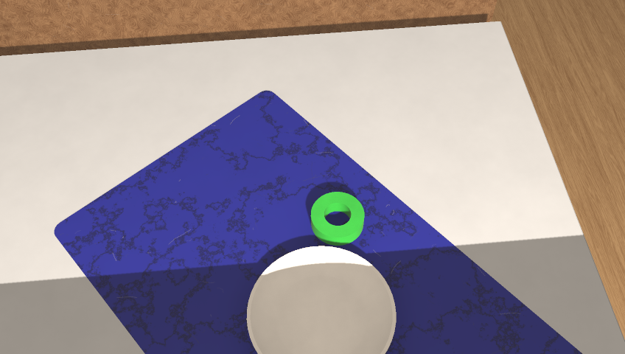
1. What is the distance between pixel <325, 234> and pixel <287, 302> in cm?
8.9 cm
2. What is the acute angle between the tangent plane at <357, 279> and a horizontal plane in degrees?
25 deg
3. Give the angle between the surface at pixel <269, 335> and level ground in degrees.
25 deg
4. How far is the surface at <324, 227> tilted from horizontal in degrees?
0 deg
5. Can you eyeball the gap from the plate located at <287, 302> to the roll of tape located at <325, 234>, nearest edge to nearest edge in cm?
1.2 cm
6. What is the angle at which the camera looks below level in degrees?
55 deg
